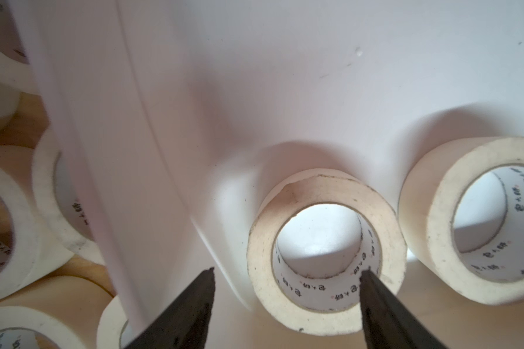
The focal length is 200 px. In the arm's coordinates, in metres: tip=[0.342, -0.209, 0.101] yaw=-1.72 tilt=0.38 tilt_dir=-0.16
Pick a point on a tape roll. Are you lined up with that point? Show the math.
Tape roll: at (510, 265)
Where the gripper would land: (283, 237)
Gap right in the image ≈ 0.176 m
Gap up in the image ≈ -0.026 m
Image right, in the arm's axes = (cos(yaw), sin(yaw)) = (cos(-1.72), sin(-1.72)) = (-0.149, -0.989)
Image up, in the arm's axes = (-sin(yaw), cos(yaw)) = (0.989, -0.149)
Move = gap right × image right + gap up × image up = 0.176 × (-0.149, -0.989) + (-0.026) × (0.989, -0.149) = (-0.052, -0.170) m
Goal = tip + move = (0.342, -0.209) + (-0.052, -0.170) = (0.290, -0.379) m
Length of the move = √((-0.052)² + (-0.170)²) = 0.178 m
Lined up (within 0.02 m)? 0.178 ≥ 0.02, so no
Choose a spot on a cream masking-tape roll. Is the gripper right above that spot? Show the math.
Cream masking-tape roll: at (57, 308)
Where the gripper would land: (283, 237)
Gap right in the image ≈ -0.182 m
Gap up in the image ≈ -0.060 m
Image right, in the arm's axes = (cos(yaw), sin(yaw)) = (cos(-1.72), sin(-1.72)) = (-0.149, -0.989)
Image up, in the arm's axes = (-sin(yaw), cos(yaw)) = (0.989, -0.149)
Move = gap right × image right + gap up × image up = -0.182 × (-0.149, -0.989) + (-0.060) × (0.989, -0.149) = (-0.032, 0.189) m
Goal = tip + move = (0.342, -0.209) + (-0.032, 0.189) = (0.310, -0.020) m
Length of the move = √((-0.032)² + 0.189²) = 0.192 m
Lined up (within 0.02 m)? 0.192 ≥ 0.02, so no
